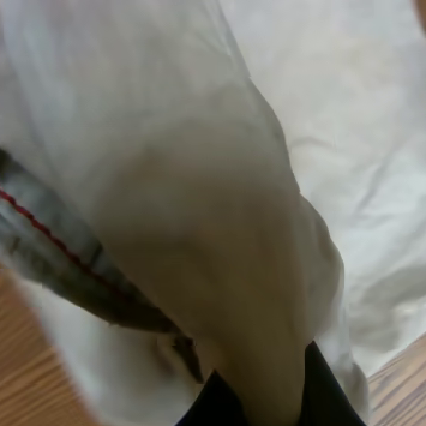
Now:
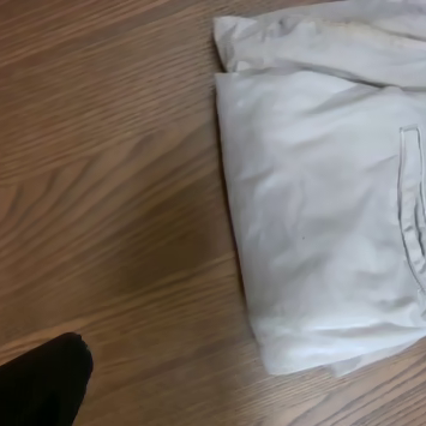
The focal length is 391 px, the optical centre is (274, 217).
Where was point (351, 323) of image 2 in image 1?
hidden
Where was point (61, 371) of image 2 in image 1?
on the gripper
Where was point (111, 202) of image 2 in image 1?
out of view
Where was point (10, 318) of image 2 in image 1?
out of view
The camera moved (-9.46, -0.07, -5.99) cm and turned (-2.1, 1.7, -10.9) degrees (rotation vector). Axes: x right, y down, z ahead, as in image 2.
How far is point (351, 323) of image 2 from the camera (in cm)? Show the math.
Match in image 1: hidden, so can't triangulate
Depth ≈ 29.9 cm
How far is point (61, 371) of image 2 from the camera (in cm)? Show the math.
Match in image 1: it moves with the camera, so can't triangulate
Depth ≈ 8.4 cm
